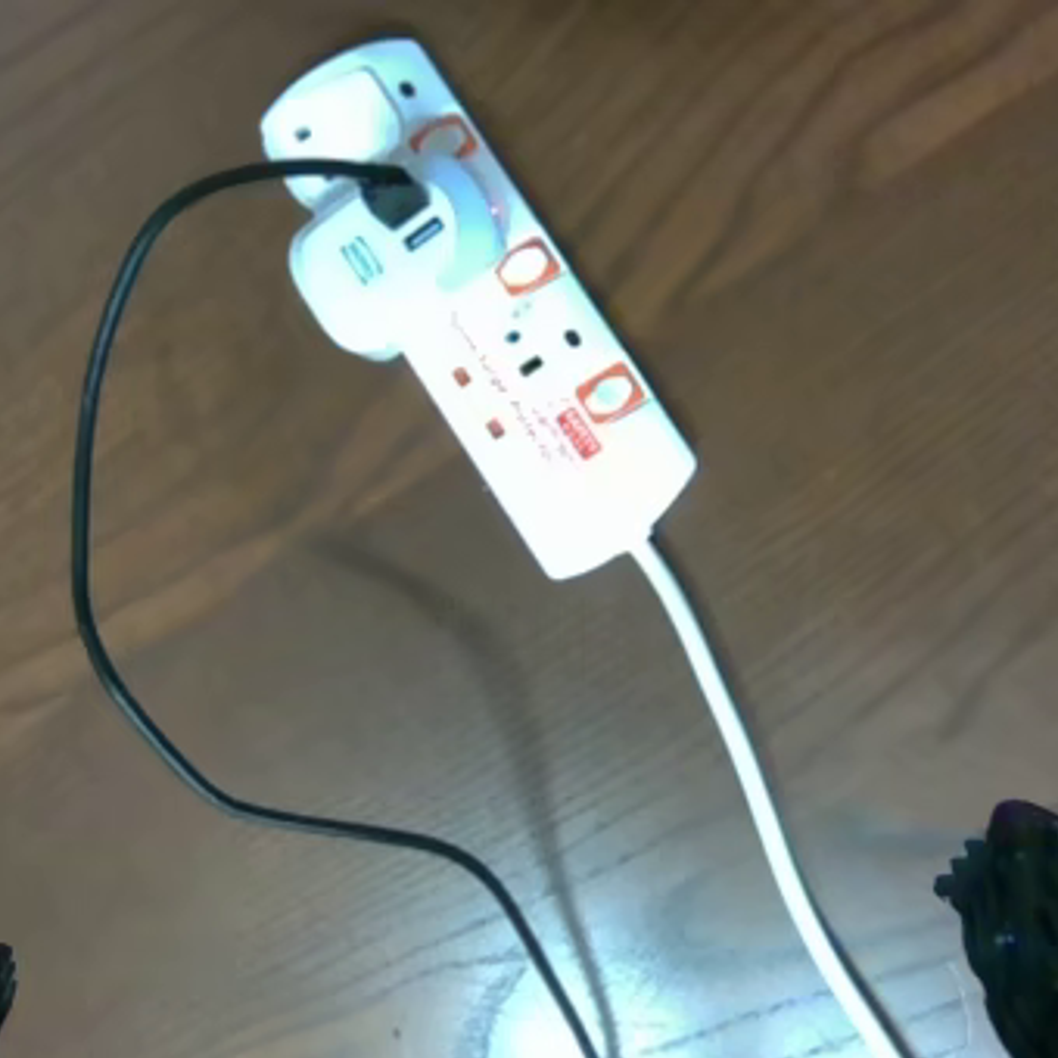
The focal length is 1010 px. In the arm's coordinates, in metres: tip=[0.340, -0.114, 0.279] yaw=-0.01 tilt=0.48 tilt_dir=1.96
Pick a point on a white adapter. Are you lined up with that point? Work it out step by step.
White adapter: at (430, 275)
Spot straight below the gripper: (587, 659)
Gap right in the picture: about -0.047 m
Gap up in the picture: about 0.131 m
Picture right, in the arm's axes = (cos(yaw), sin(yaw)) = (cos(-0.01), sin(-0.01)) = (1.000, -0.010)
Picture up, in the arm's axes = (-sin(yaw), cos(yaw)) = (0.010, 1.000)
Move = gap right * picture right + gap up * picture up = -0.047 * (1.000, -0.010) + 0.131 * (0.010, 1.000) = (-0.046, 0.131) m
Target = tip + move = (0.340, -0.114) + (-0.046, 0.131) = (0.294, 0.017) m
Distance to move = sqrt((-0.046)^2 + 0.131^2) = 0.139 m
Lined up (within 0.02 m)? 0.139 >= 0.02, so no
